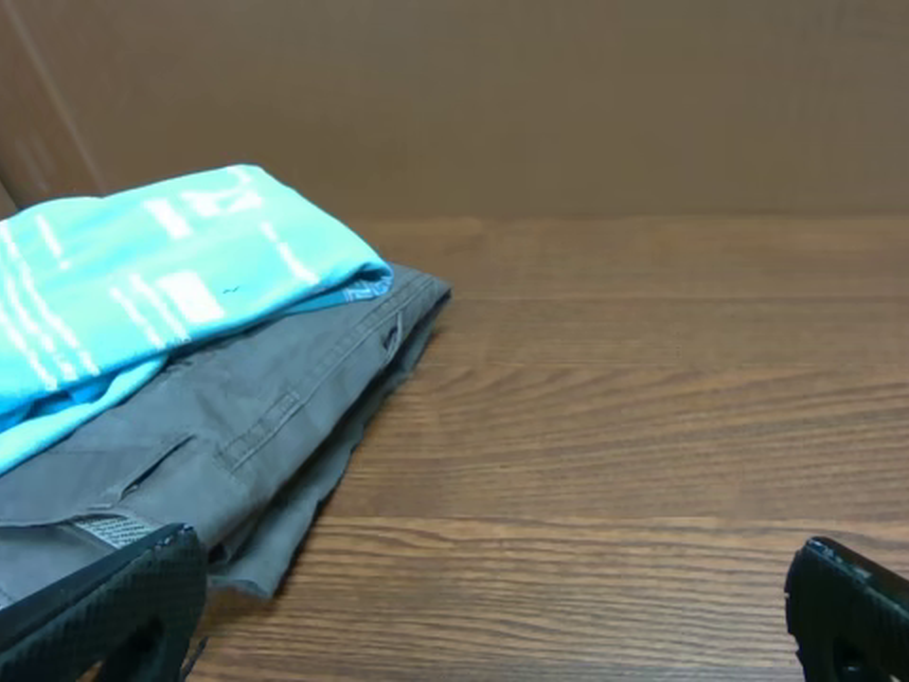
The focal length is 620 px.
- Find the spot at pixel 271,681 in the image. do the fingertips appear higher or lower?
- Higher
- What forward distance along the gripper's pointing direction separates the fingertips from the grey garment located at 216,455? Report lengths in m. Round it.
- 0.13 meters
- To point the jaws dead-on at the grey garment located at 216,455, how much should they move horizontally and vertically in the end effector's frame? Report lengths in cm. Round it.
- Left by 11 centimeters, down by 7 centimeters
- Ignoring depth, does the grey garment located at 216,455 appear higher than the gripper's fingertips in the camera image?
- Yes
